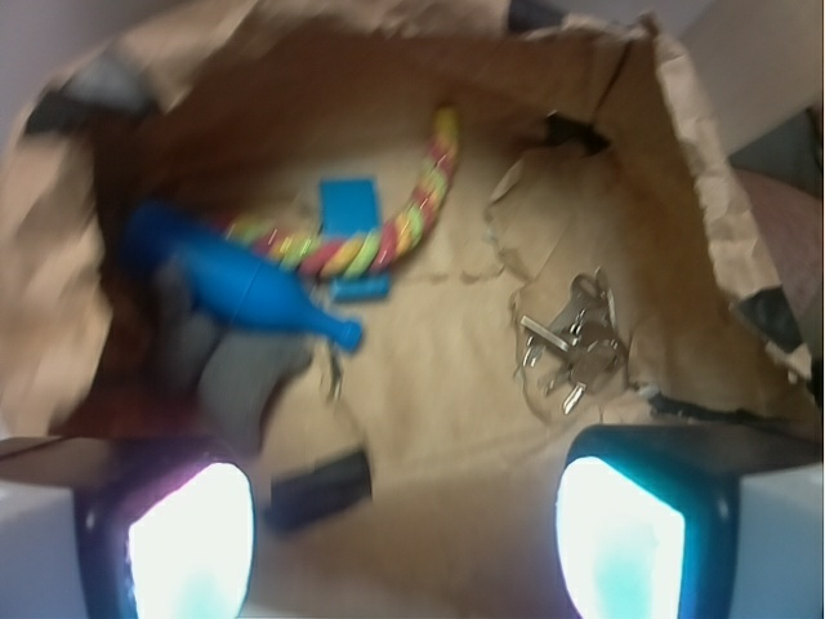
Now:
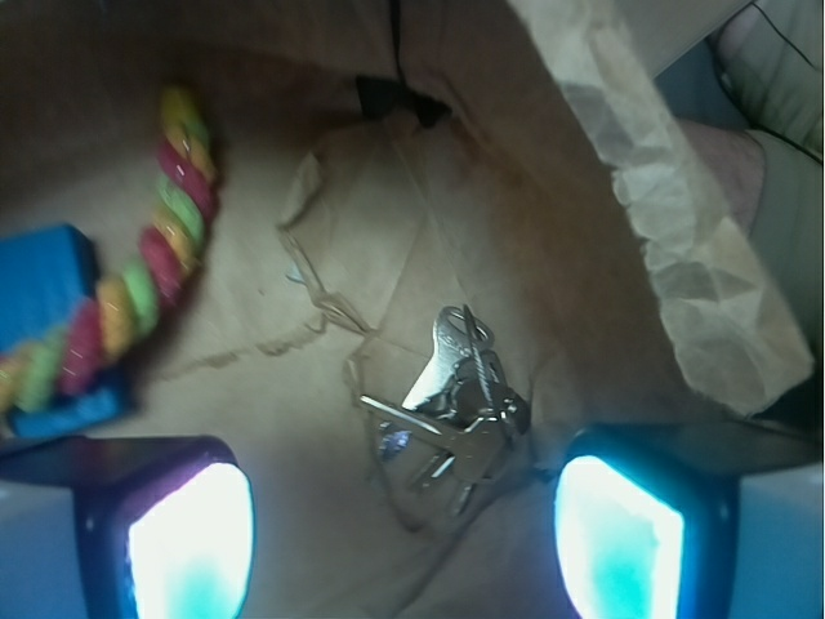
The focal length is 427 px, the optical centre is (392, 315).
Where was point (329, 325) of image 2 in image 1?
[504, 271]
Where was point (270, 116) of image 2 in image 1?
[488, 134]
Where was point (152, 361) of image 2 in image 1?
[398, 270]
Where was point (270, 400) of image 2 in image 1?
[462, 309]
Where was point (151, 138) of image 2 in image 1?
[419, 136]
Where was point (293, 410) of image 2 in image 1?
[475, 318]
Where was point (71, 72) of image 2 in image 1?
[392, 89]
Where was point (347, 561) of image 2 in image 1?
[493, 420]
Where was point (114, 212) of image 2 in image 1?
[389, 177]
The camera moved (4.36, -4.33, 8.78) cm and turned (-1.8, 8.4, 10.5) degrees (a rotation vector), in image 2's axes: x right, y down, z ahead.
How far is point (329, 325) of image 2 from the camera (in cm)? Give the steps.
In image 1: (504, 271)
Lens distortion: small
Without the rotation = (504, 271) rotated by (1.8, -8.4, -10.5) degrees = (429, 245)
Shift in x = 429 - 329 = 100 px
Pixels from centre = 429 - 392 = 37 px
Depth = (focal length * move right - pixels from centre * move ahead) / shift = (427 * 4.36 - 37 * 8.78) / 100 = (1861.72 - 324.86) / 100 = 1536.86 / 100 = 15.4 cm
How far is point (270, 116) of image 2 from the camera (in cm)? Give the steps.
In image 1: (488, 134)
Lens distortion: small
Without the rotation = (488, 134) rotated by (1.8, -8.4, -10.5) degrees = (390, 112)
Shift in x = 390 - 270 = 120 px
Pixels from centre = 390 - 392 = -2 px
Depth = (focal length * move right - pixels from centre * move ahead) / shift = (427 * 4.36 - (-2) * 8.78) / 120 = (1861.72 - (-17.56)) / 120 = 1879.28 / 120 = 15.7 cm
